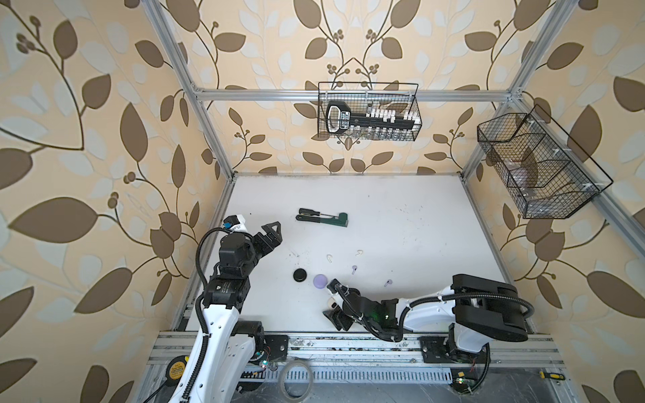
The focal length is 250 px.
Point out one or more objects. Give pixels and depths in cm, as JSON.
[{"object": "grey tape roll", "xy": [296, 363], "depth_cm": 69.5}, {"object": "socket set rail in basket", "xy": [375, 122], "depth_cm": 84.6}]
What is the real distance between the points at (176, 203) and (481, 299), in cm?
94.4
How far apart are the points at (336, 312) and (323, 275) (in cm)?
18.9
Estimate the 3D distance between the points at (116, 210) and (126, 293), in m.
0.225
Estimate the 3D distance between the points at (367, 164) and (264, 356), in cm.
88.9
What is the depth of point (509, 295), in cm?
46.5
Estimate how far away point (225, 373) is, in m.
0.536
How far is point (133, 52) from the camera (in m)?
0.692
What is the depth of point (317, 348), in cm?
76.6
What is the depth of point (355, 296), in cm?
76.7
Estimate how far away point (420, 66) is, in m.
0.864
